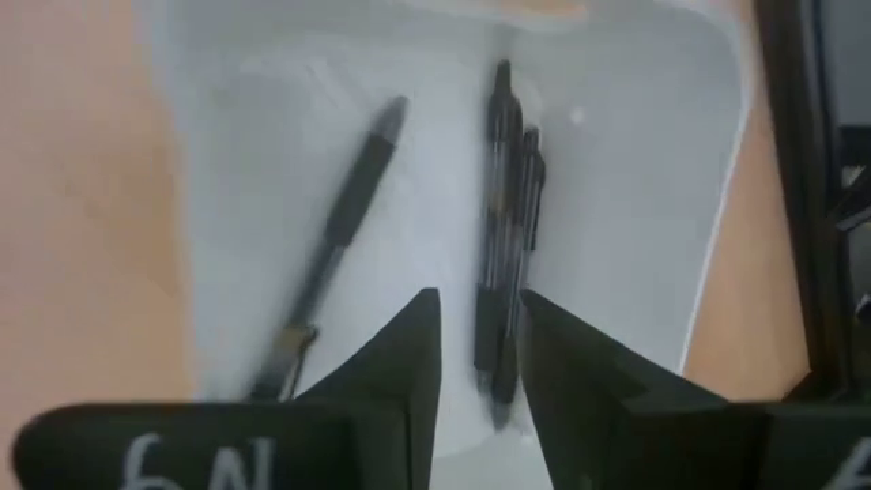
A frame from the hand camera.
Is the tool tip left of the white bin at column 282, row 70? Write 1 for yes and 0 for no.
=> 0
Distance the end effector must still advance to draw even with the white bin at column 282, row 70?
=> Along the tool axis, the white bin at column 282, row 70 sits beyond the tool tip by 0.063 meters.
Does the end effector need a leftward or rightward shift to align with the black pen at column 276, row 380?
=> Compared with the jaws, the black pen at column 276, row 380 is off to the left.
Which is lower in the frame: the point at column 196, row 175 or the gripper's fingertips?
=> The gripper's fingertips are lower in the frame.
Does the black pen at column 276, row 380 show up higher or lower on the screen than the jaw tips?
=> The black pen at column 276, row 380 is lower in the photo.
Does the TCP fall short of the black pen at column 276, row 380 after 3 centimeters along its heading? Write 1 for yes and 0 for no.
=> 1
